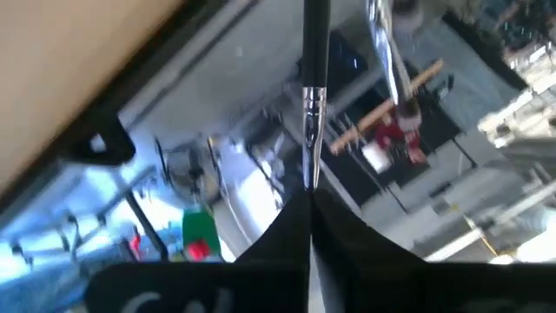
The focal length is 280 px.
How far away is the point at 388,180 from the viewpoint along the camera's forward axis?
3334mm

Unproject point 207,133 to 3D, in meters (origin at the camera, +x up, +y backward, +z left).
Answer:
(0.239, -2.666, 0.689)

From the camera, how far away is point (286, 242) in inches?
2.55

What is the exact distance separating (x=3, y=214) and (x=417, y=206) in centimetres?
362.2

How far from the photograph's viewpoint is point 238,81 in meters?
2.203

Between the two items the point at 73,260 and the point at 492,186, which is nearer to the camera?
the point at 73,260

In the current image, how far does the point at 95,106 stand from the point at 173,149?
2337mm

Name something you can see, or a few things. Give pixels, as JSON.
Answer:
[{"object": "silver ferrule", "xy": [310, 169]}, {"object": "dark handle", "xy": [317, 36]}]

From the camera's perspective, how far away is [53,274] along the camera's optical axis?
253.9cm

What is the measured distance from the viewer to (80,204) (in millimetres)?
2220

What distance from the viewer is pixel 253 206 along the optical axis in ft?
13.769

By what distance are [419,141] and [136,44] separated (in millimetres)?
3418

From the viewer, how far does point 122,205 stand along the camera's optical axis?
273.5cm

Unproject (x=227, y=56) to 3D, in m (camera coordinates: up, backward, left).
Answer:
(0.652, -1.812, 0.342)

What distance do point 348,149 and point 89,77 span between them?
10.327ft

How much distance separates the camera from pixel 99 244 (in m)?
2.996

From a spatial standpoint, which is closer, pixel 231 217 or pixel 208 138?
pixel 208 138
